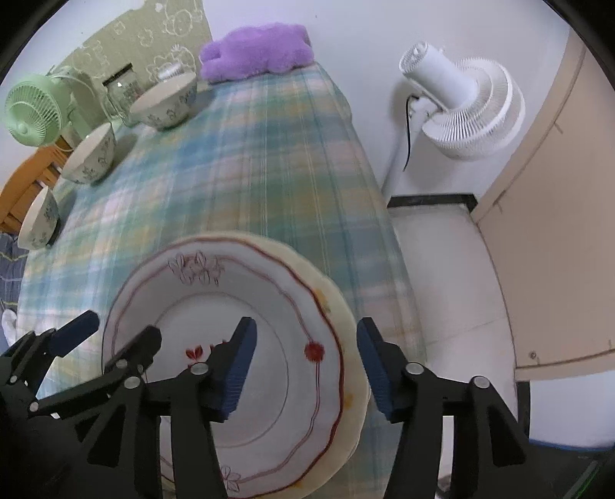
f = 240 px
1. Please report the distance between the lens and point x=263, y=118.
Maybe 28.7 centimeters.
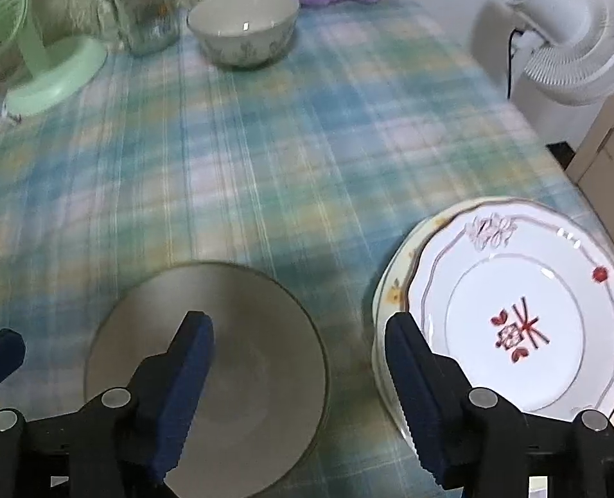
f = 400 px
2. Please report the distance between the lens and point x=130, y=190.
Maybe 34.2 centimeters.
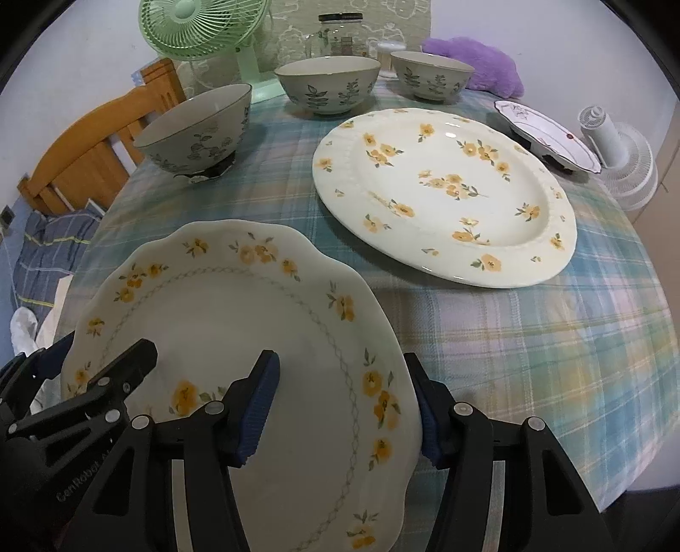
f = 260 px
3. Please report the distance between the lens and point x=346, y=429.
Maybe 9.9 centimeters.
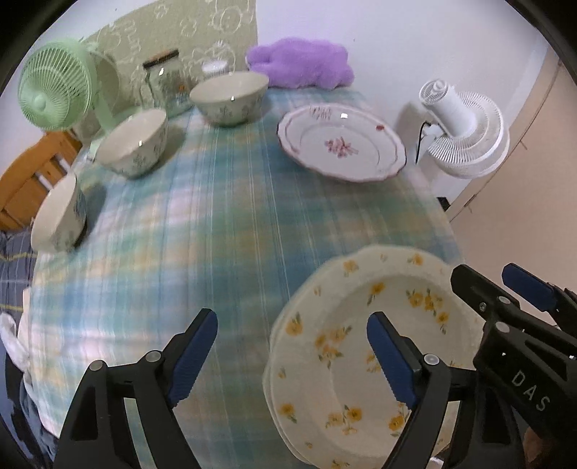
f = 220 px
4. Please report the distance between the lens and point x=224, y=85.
Maybe 29.0 centimeters.
